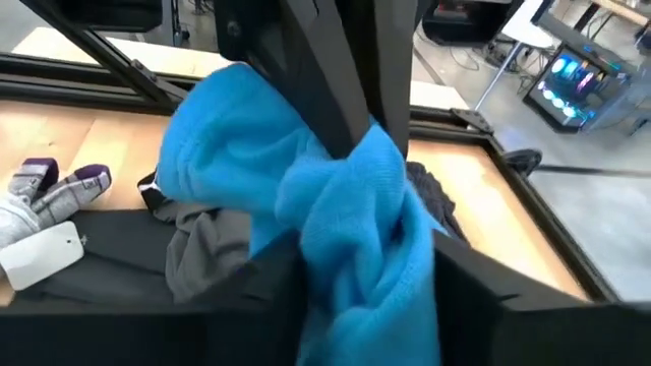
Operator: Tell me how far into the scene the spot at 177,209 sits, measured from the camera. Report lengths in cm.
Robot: Around 30.0 centimetres
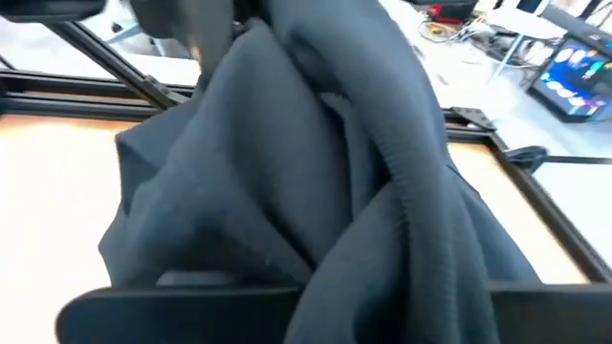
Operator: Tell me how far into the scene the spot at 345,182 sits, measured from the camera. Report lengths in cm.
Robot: Around 7.2 centimetres
